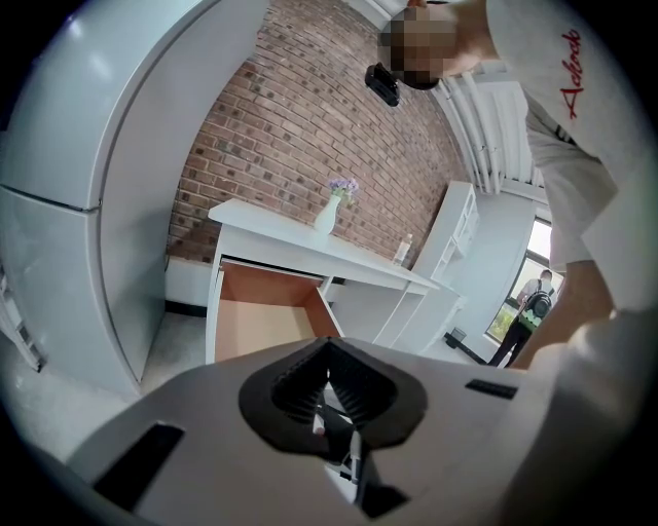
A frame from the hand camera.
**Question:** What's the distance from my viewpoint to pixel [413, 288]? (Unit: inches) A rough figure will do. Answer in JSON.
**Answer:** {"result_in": 31}

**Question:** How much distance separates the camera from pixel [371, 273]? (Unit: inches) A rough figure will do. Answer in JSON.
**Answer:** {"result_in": 22}

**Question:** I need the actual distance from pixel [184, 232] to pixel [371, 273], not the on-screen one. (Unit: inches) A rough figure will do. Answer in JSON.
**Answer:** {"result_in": 36}

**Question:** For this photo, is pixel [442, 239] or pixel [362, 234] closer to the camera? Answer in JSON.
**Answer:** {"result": "pixel [362, 234]"}

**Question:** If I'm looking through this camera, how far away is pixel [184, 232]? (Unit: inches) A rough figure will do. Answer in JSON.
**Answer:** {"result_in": 25}

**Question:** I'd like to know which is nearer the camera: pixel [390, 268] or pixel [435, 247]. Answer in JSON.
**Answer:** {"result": "pixel [390, 268]"}

